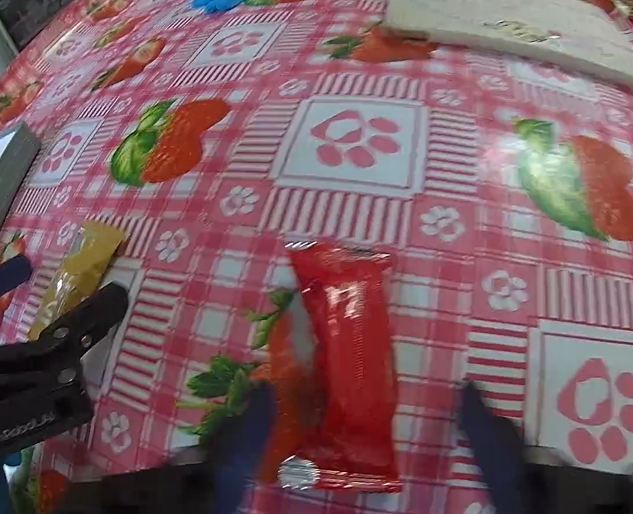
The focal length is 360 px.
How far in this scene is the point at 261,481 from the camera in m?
0.113

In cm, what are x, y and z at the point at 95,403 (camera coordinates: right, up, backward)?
(-10.8, -6.5, -13.7)

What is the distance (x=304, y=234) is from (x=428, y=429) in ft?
0.312

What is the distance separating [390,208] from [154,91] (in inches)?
8.79

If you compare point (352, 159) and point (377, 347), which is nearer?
point (377, 347)

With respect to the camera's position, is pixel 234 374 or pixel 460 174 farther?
pixel 460 174

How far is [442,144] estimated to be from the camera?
0.558ft

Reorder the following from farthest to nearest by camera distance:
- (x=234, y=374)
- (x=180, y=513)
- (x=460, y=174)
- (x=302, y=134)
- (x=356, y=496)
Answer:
(x=302, y=134)
(x=460, y=174)
(x=234, y=374)
(x=356, y=496)
(x=180, y=513)

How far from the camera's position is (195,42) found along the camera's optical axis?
28.2 centimetres

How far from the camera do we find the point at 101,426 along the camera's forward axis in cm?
13.2

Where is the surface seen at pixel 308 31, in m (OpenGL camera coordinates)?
(-0.013, 0.184, -0.252)

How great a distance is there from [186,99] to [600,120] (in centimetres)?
28.4

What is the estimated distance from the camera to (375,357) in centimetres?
11.5

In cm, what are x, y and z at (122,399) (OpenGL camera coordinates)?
(-9.0, -6.0, -13.6)

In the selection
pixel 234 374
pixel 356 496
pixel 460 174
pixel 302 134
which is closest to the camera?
pixel 356 496

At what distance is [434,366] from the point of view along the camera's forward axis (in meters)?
0.122

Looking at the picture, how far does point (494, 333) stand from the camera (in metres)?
0.123

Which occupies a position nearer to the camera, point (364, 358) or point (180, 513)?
point (180, 513)

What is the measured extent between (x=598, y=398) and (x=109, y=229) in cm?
24.8

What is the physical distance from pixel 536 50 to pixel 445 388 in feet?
0.819

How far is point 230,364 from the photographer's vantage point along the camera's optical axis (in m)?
0.136

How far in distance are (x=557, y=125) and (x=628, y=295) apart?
111mm

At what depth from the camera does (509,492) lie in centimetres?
6.0
